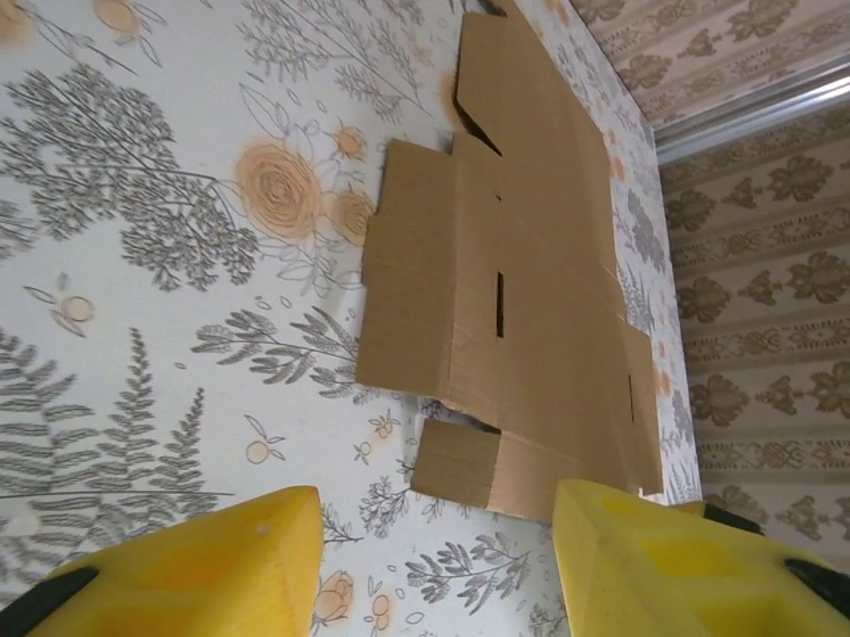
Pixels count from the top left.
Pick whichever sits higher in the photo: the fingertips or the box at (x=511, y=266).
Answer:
In the photo, the box at (x=511, y=266) appears higher than the fingertips.
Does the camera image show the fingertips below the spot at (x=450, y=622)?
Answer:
No.
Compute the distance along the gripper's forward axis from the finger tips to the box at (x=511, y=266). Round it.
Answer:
Roughly 22 cm.
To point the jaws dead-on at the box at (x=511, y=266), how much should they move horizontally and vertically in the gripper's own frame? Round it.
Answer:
The gripper should go 5 cm to the right and 3 cm down.
